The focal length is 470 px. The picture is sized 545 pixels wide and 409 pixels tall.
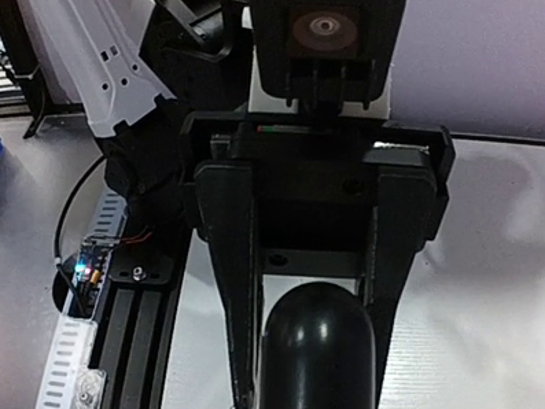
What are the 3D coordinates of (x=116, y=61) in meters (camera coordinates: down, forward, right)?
(-0.127, 0.389, -0.139)

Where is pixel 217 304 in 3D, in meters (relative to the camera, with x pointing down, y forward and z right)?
(0.100, 0.467, -0.056)

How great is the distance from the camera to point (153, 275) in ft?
1.583

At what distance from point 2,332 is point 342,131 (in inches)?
18.13

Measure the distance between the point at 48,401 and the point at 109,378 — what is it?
6.8 centimetres

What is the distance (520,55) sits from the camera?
0.572 metres

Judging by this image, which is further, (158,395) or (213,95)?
(158,395)

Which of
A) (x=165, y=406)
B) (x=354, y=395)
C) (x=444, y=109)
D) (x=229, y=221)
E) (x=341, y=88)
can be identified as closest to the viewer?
(x=354, y=395)

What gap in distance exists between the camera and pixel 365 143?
6.34 inches

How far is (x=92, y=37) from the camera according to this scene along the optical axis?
0.370 metres

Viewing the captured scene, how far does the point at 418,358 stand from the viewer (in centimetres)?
41.5

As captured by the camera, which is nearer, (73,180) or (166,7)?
(166,7)

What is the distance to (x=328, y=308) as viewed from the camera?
90mm

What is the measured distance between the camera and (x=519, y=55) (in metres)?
0.572

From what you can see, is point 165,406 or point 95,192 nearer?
point 165,406

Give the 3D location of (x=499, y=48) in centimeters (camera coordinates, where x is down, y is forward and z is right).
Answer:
(-21.8, 56.9, 30.6)

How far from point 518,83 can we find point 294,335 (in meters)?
0.658

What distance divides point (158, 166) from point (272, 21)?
0.350 m

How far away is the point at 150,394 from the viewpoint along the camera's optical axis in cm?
40.7

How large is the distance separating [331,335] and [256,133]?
0.308 feet

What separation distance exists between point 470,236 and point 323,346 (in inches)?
18.67

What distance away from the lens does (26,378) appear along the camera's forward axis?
41.3 cm

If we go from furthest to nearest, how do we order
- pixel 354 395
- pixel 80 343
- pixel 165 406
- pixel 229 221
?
pixel 80 343
pixel 165 406
pixel 229 221
pixel 354 395
